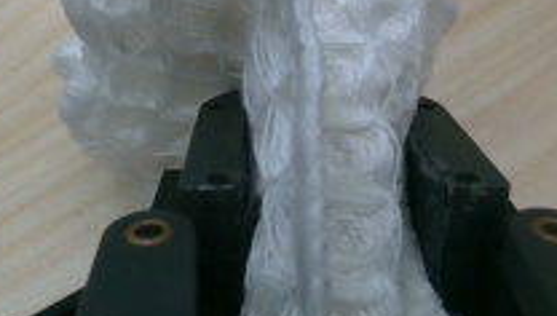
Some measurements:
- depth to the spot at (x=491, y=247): 8 centimetres.
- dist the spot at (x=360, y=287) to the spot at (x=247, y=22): 4 centimetres.
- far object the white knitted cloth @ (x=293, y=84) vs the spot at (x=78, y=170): The spot at (x=78, y=170).
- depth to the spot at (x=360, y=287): 7 centimetres.
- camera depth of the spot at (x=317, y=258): 7 centimetres.
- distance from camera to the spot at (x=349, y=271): 7 centimetres.
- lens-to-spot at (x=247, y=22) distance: 9 centimetres.
